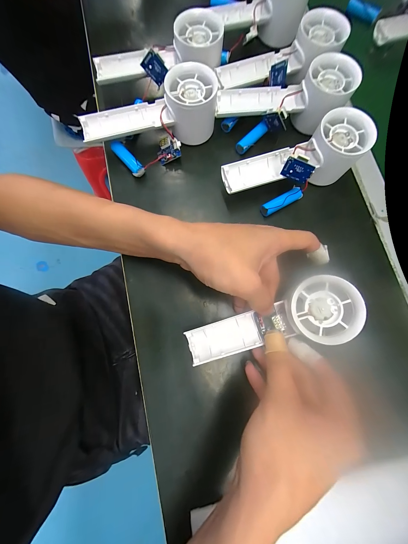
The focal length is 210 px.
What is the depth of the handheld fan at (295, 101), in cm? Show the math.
Edge pixels: (217, 118), (360, 68)
Real size ≈ 18.5 cm
Apparent size = √((360 - 217)² + (118 - 68)²) = 151 px
Depth = focal length × real size / apparent size = 210 × 18.5 / 151 = 25.7 cm
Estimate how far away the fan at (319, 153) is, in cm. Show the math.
Edge pixels: (227, 192), (372, 119)
Real size ≈ 18.2 cm
Apparent size = √((372 - 227)² + (192 - 119)²) = 162 px
Depth = focal length × real size / apparent size = 210 × 18.2 / 162 = 23.6 cm
